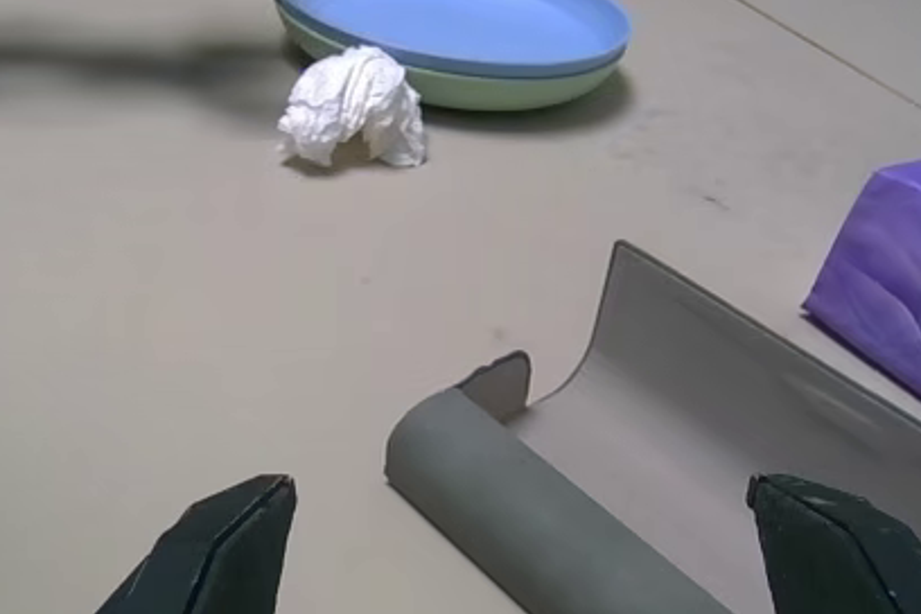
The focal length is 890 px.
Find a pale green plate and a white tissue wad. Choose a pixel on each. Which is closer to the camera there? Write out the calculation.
Pale green plate: pixel (454, 91), depth ≈ 41.0 cm
White tissue wad: pixel (355, 91), depth ≈ 36.4 cm
Depths: 36.4 < 41.0
Closer to the camera: white tissue wad
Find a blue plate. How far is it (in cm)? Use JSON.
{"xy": [450, 10], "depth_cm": 50.9}
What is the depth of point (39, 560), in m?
0.20
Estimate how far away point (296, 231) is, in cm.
33.0
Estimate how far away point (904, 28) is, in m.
0.69
